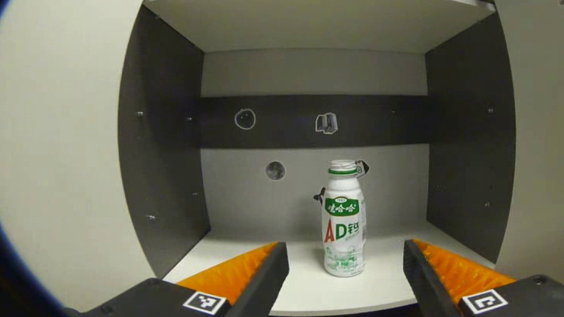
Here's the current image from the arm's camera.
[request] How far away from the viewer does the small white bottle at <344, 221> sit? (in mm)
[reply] ~328 millimeters
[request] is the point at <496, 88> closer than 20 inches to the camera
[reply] yes
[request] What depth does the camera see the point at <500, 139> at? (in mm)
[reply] ~246 millimeters
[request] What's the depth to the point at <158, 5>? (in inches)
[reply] ~10.4 inches
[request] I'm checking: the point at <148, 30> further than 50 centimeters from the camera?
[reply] no
